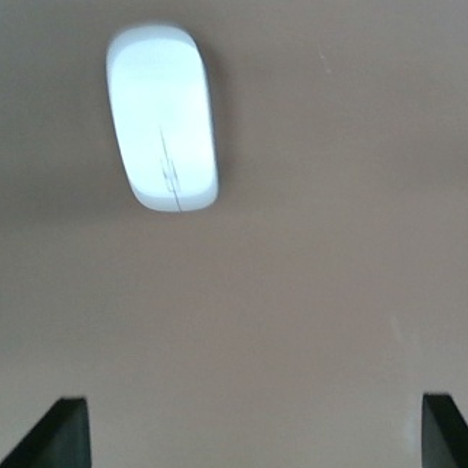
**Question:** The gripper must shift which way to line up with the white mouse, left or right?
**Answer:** left

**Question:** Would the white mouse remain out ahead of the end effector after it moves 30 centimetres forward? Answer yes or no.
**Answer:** no

